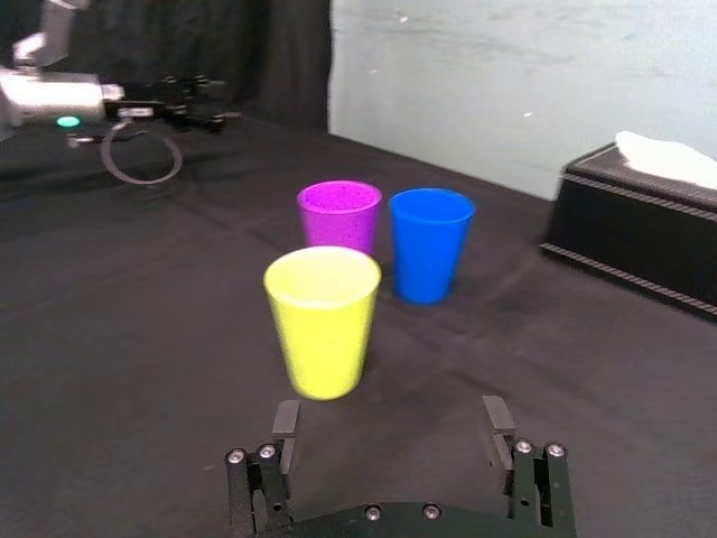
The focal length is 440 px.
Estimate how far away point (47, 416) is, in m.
0.265
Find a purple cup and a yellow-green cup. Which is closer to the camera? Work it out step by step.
Purple cup: pixel (338, 216), depth ≈ 33.1 cm
Yellow-green cup: pixel (323, 321), depth ≈ 23.6 cm
Comparison: 23.6 < 33.1
Closer to the camera: yellow-green cup
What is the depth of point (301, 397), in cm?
28.4
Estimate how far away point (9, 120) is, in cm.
45.4
